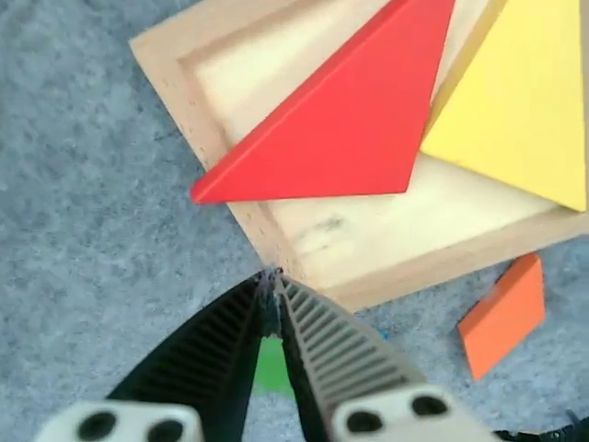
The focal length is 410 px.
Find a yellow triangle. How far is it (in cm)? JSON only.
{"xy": [525, 102], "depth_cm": 12.1}
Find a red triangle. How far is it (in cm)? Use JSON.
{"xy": [350, 129], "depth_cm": 12.1}
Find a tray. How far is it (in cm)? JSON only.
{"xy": [176, 55], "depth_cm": 10.9}
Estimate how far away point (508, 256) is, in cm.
15.4
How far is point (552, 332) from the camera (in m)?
0.20
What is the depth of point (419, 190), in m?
0.14
